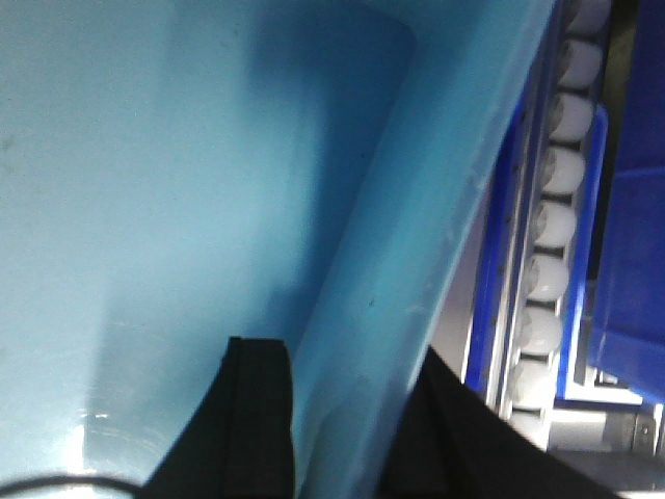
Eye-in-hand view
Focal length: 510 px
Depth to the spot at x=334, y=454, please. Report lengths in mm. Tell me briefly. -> The spot at x=334, y=454 is at a depth of 94 mm.
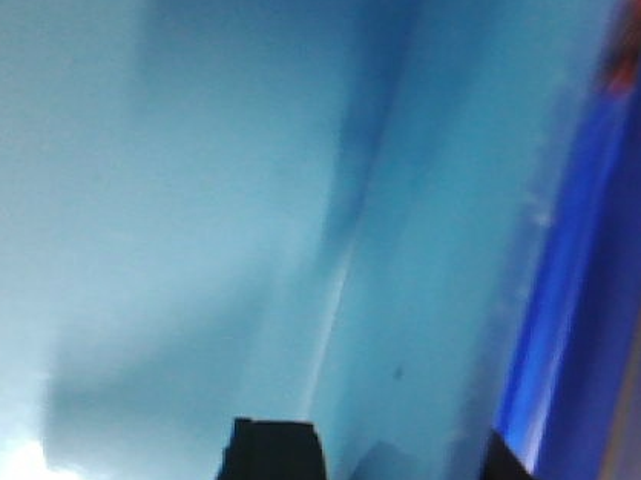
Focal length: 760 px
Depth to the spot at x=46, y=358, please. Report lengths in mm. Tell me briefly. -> The spot at x=46, y=358 is at a depth of 176 mm.
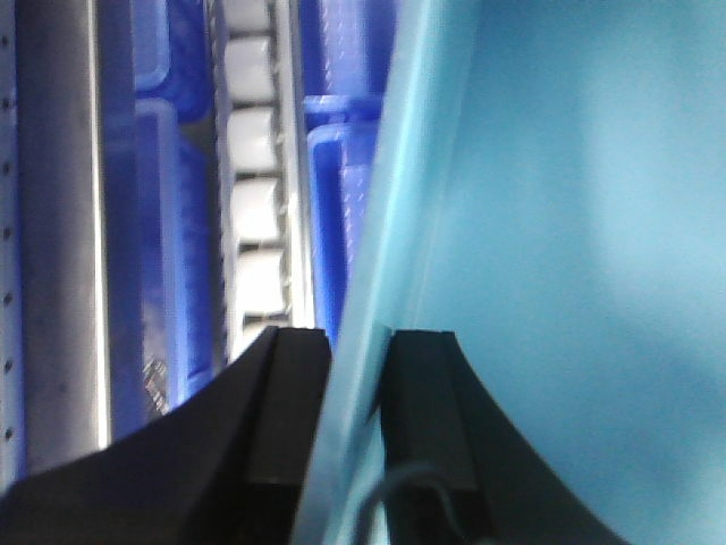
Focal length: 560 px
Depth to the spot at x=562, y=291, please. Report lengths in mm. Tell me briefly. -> The spot at x=562, y=291 is at a depth of 163 mm.
